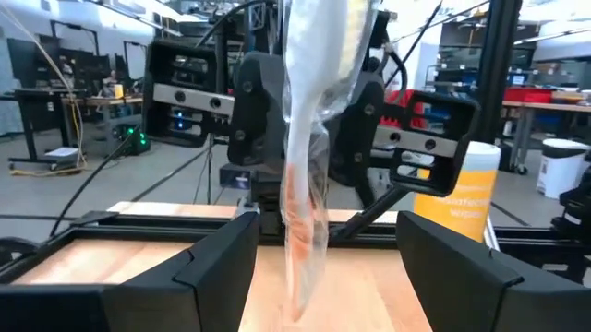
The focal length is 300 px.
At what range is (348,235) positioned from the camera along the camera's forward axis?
553mm

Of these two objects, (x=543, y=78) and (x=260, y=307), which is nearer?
(x=260, y=307)

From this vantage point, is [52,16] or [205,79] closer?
[205,79]

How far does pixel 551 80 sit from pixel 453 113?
223.43 inches

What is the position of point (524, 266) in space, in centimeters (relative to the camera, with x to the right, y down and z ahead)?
(5.0, 2.2, 6.5)

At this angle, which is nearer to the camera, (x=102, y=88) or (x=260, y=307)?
(x=260, y=307)

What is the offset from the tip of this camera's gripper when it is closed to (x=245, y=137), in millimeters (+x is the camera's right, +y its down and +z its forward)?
(-38, -36, 50)

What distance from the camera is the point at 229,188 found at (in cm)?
315.5

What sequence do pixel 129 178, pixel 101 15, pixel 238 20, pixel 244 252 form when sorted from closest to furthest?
pixel 244 252 → pixel 238 20 → pixel 129 178 → pixel 101 15

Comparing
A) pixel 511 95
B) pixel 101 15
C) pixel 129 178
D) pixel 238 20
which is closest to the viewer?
pixel 238 20

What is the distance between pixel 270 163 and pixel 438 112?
0.10m

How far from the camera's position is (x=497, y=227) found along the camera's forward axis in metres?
0.61

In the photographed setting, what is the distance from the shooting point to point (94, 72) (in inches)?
166.01

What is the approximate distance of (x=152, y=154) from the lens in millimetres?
4521

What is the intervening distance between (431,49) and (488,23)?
4.79m

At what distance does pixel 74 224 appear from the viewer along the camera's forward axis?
0.56 m

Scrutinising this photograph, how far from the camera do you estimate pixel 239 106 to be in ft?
0.51

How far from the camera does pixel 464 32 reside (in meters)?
4.54

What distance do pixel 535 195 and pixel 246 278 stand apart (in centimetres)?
414.7

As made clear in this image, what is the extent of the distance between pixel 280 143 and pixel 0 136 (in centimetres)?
604.0

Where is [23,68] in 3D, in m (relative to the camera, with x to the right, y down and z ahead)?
(-3.344, -1.224, 3.611)

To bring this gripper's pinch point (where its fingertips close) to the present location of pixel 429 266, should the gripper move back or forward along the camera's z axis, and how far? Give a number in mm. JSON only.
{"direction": "back", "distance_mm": 25}

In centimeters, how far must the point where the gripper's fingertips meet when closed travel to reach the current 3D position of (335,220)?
52.4

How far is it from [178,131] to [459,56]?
5.41m

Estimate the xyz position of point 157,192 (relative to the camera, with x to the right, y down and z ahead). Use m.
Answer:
(-1.466, 0.243, 3.109)

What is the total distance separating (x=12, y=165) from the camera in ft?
11.98

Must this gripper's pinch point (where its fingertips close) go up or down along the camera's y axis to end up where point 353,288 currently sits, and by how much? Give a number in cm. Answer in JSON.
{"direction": "down", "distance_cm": 15.9}
